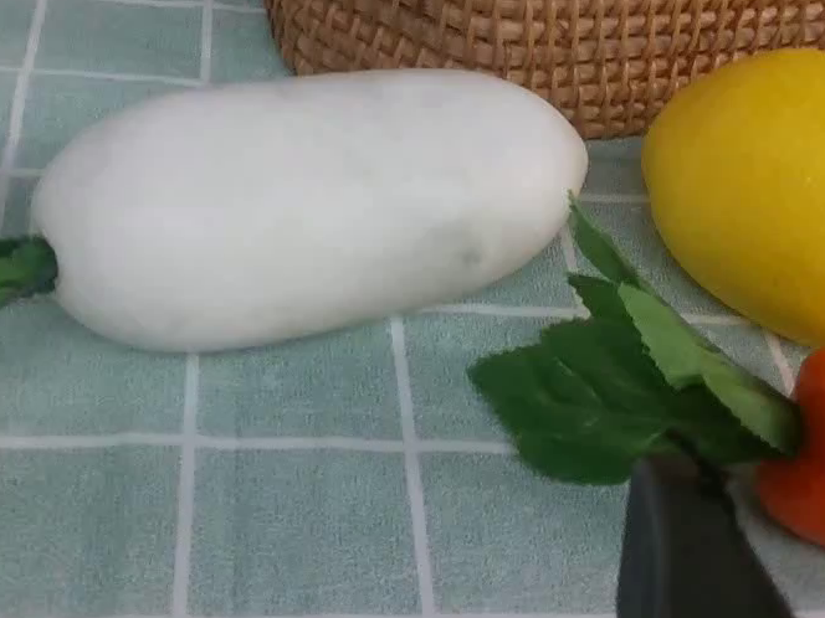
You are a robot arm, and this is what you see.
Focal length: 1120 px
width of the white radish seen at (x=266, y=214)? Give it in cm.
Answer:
5.6
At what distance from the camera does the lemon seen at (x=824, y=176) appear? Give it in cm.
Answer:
24.6
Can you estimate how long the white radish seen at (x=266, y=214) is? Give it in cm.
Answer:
12.2
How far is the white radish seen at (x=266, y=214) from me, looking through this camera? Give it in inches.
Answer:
8.8
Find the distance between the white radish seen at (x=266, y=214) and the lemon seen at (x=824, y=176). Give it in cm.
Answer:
12.3
